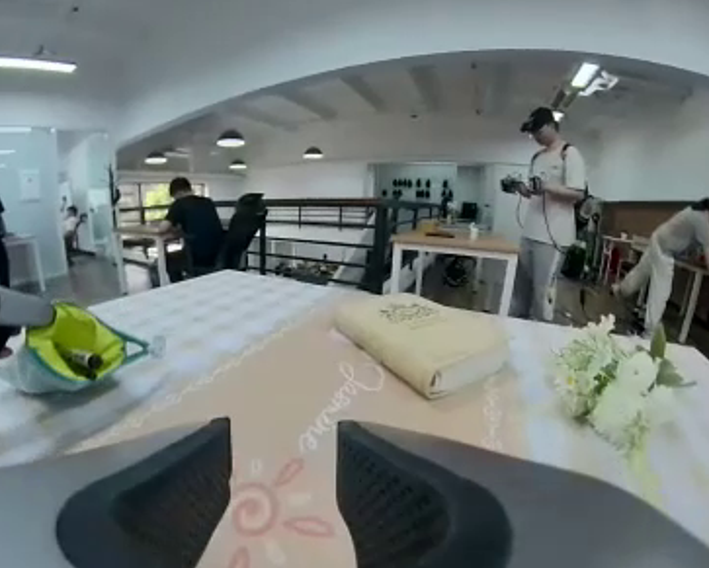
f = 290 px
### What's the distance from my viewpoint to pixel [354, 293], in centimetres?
I'd estimate 67.7 cm.

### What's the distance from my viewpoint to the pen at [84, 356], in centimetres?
I'd estimate 19.6 cm.

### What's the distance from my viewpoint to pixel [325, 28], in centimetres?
I'd estimate 220.0 cm.

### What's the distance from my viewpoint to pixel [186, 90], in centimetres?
I'd estimate 291.4 cm.

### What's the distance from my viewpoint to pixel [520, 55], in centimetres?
I'd estimate 185.3 cm.

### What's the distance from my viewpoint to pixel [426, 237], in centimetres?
I'd estimate 206.3 cm.

